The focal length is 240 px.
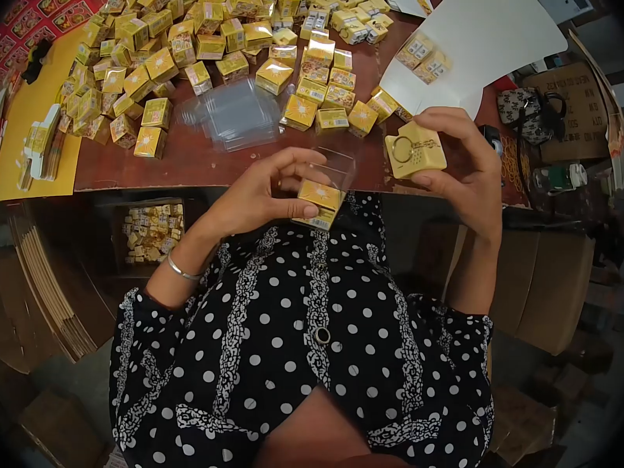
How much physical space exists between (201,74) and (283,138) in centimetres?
19.0

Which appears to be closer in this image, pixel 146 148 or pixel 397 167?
pixel 397 167

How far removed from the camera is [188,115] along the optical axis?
348 mm

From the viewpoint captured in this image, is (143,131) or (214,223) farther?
(143,131)

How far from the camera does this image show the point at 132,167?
1.126 ft

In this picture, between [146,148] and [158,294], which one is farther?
[146,148]

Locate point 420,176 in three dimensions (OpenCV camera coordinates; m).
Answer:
(0.095, -0.049, 0.191)

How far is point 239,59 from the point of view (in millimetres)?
330

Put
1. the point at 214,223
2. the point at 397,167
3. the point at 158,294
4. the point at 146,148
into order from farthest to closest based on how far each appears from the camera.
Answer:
the point at 146,148, the point at 158,294, the point at 214,223, the point at 397,167

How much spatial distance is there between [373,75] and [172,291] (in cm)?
53.6

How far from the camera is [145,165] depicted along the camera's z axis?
349mm

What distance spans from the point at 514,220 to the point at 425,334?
1392 mm

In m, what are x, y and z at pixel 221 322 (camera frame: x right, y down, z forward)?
(-0.087, 0.086, 0.212)

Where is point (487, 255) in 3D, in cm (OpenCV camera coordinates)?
(21.7, 2.8, 24.1)

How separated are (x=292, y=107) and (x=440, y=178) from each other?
0.269 m

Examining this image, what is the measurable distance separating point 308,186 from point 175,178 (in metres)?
0.244

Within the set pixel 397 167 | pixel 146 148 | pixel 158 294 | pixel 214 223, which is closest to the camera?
pixel 397 167

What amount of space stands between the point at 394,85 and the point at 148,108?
48.9cm

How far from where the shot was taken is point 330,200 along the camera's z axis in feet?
0.937

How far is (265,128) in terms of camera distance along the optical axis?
0.379m

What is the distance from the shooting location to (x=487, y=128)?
405mm

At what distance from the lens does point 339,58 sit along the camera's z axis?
349 millimetres

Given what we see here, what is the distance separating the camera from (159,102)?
31.2 centimetres
